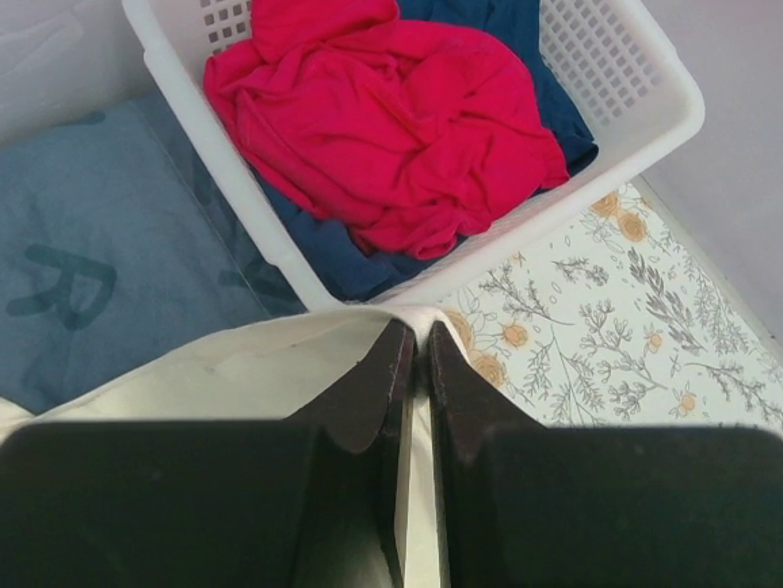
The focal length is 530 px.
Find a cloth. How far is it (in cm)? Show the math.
Pixel: (398, 128)
Edges: (252, 15), (514, 208)
Span in pixels = sqrt((514 - 252)^2 + (208 - 15)^2) = 325 px
Real span: about 23.2 cm
Depth = focal length * real span / span in pixels = 530 * 23.2 / 325 = 37.8 cm
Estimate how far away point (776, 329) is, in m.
0.501
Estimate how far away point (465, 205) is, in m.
0.386
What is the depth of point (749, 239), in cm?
48.1
